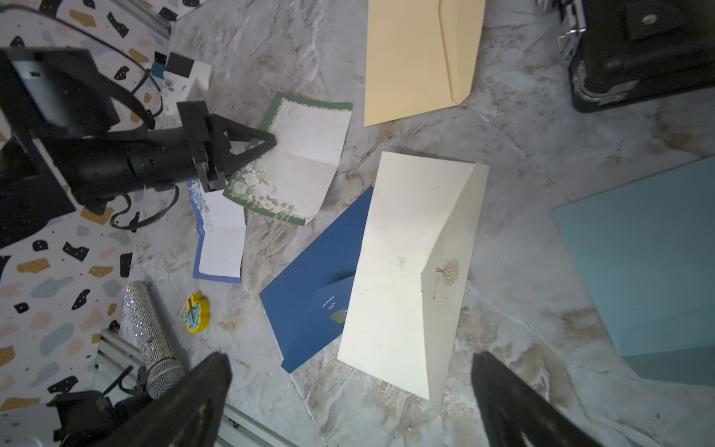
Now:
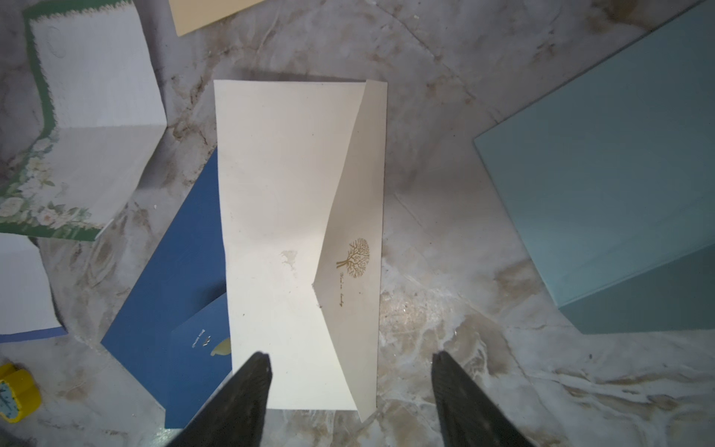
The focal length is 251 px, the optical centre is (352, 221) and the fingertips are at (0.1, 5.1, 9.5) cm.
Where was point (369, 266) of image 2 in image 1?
[456, 282]
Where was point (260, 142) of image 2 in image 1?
[399, 188]
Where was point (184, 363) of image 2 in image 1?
[311, 320]
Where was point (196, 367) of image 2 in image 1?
[317, 325]
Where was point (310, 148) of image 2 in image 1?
[430, 196]
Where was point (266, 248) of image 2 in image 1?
[387, 252]
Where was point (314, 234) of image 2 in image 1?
[421, 250]
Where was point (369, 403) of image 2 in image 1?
[438, 396]
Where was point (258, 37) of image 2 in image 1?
[410, 131]
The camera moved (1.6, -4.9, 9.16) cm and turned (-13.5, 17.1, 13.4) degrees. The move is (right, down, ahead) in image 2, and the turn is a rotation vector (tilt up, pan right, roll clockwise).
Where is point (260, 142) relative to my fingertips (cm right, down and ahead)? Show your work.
In image 1: (399, 188)
Lens distortion: small
With the camera's turn undone = (399, 188) rotated by (13.5, -17.1, -13.4) degrees = (308, 123)
Shift in x = 308 − 260 = 48 px
Pixels from centre = 308 − 352 = -44 px
Depth = (focal length × move right − pixels from centre × move ahead) ÷ shift = (251 × 1.6 − (-44) × 9.16) ÷ 48 = (401.6 − (-403.04)) ÷ 48 = 804.64 ÷ 48 = 16.8 cm
Right of the camera ≈ -6.2 cm
Down from the camera ≈ -5.0 cm
From the fingertips = (right, down, depth) − fingertips = (-6.2, -5.0, 16.8) − (0.1, 5.1, 9.5) = (-6.3, -10.1, 7.3) cm
If I closed now, would that point be between the fingertips? no
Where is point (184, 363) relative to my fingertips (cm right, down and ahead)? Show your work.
In image 1: (311, 320)
Lens distortion: small
With the camera's turn undone = (311, 320) rotated by (13.5, -17.1, -13.4) degrees = (253, 277)
Shift in y = 277 − 363 = -86 px
Pixels from centre = 277 − 221 = 56 px
Depth = (focal length × move down − pixels from centre × move ahead) ÷ shift = (251 × (-4.9) − 56 × 9.16) ÷ (-86) = (-1229.9 − 512.96) ÷ (-86) = -1742.86 ÷ (-86) = 20.3 cm
Right of the camera ≈ -13.6 cm
Down from the camera ≈ 10.7 cm
From the fingertips = (right, down, depth) − fingertips = (-13.6, 10.7, 20.3) − (0.1, 5.1, 9.5) = (-13.7, 5.6, 10.8) cm
If I closed now, would that point be between the fingertips? no
